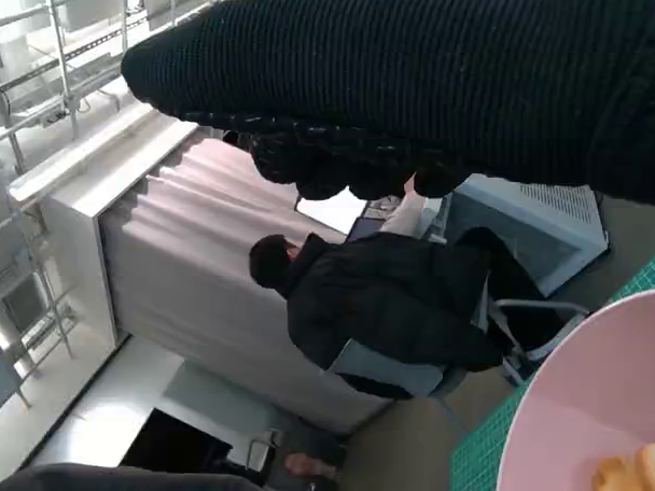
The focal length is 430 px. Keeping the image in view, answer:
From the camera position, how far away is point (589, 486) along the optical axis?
249 millimetres

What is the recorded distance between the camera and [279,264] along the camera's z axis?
156.1 cm

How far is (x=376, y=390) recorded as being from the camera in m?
1.702

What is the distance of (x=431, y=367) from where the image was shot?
4.651 ft

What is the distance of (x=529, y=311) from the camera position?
1.607 metres
